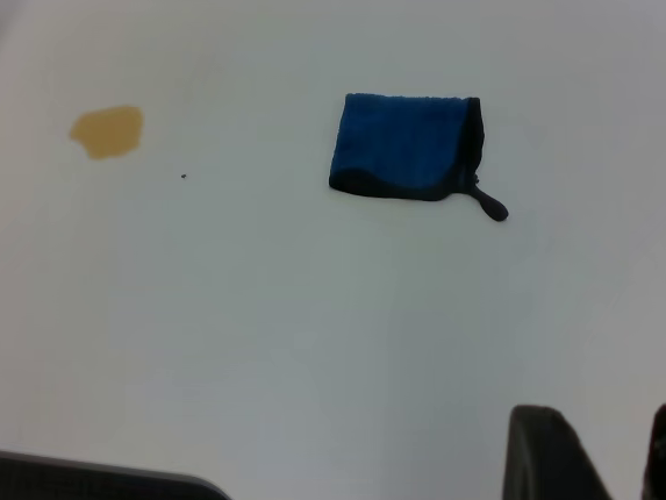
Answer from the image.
how far is it the spot at pixel x=634, y=151 to the spot at pixel x=21, y=77
I need it in cm. Answer in a sentence.

As the crow flies, the spot at pixel x=634, y=151 to the spot at pixel x=21, y=77 is 55.2 centimetres.

Next, the distance between the spot at pixel x=560, y=465 and the spot at pixel x=552, y=263. I need it in cm. Answer in a sentence.

The actual distance between the spot at pixel x=560, y=465 and the spot at pixel x=552, y=263 is close to 47.5 centimetres.

Judging by depth only, is the spot at pixel x=213, y=244 nearer to the viewer than the spot at pixel x=560, y=465?

No

How much distance separates the camera from the spot at pixel x=172, y=145 (cm)? Answer in a sentence.

The distance between the lens and the spot at pixel x=172, y=145 is 61.5 centimetres.

hey which is further back, the spot at pixel x=21, y=77 or the spot at pixel x=552, y=263
Answer in a sentence.

Depth comparison of the spot at pixel x=21, y=77 and the spot at pixel x=552, y=263: the farther is the spot at pixel x=21, y=77.

